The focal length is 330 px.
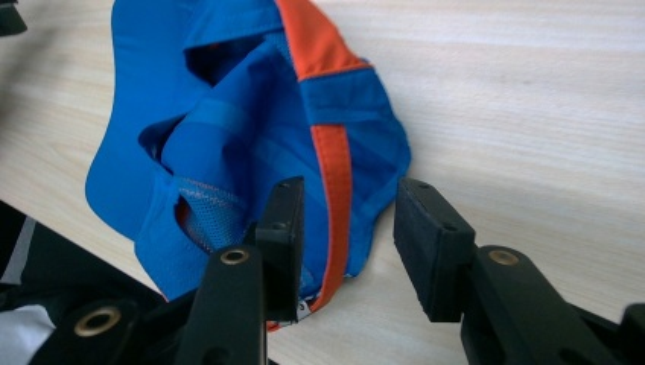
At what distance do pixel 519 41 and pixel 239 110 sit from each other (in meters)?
0.145

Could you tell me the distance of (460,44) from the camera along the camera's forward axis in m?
0.169

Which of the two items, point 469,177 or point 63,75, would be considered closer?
point 469,177

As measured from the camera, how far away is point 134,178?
0.818 ft

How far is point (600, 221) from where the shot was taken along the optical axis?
13.3 centimetres

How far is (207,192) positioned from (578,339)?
0.525 ft

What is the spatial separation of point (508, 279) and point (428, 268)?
19 millimetres

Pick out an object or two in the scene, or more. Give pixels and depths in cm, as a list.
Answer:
- cap [228,114]: 17.7 cm

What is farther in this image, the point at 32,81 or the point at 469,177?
the point at 32,81

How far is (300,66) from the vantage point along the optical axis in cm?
13.8

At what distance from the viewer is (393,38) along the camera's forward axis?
0.186 metres

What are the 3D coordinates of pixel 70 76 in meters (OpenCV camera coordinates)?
(-0.242, -0.102, 0.316)

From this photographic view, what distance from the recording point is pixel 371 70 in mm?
147

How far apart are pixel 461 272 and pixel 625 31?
14.7 cm

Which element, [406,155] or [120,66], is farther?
[120,66]

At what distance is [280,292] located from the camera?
0.076 metres

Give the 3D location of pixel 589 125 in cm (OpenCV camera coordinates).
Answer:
(11.4, -2.4, 14.0)

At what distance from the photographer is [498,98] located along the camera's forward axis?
15.7 cm
